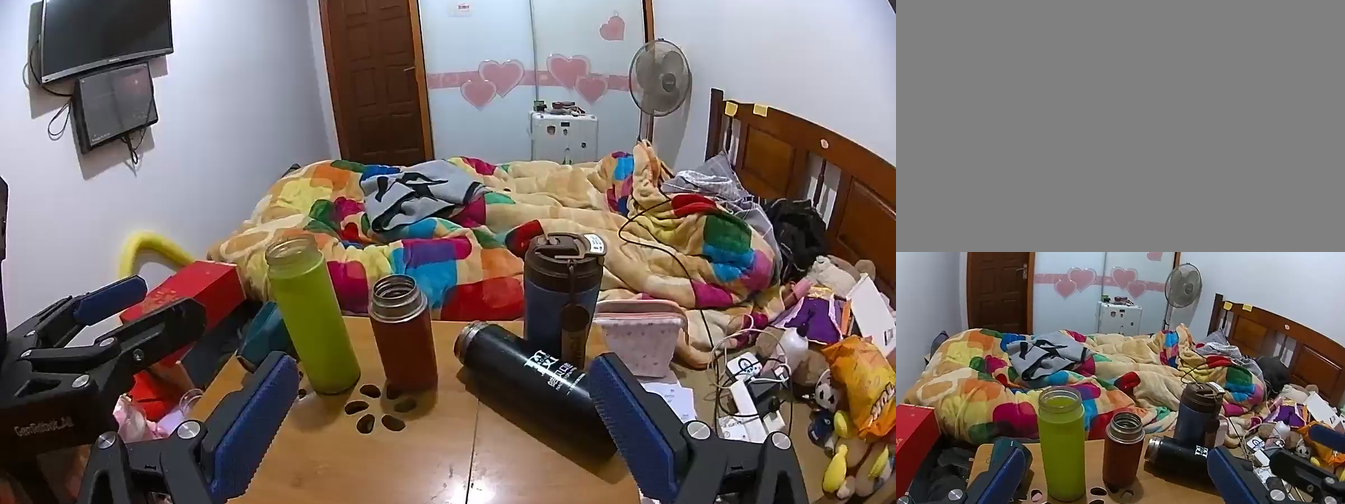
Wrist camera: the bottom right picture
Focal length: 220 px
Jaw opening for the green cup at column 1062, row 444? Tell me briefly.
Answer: Close to 2.3 inches.
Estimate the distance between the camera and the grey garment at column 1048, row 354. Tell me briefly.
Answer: 33.2 inches, roughly.
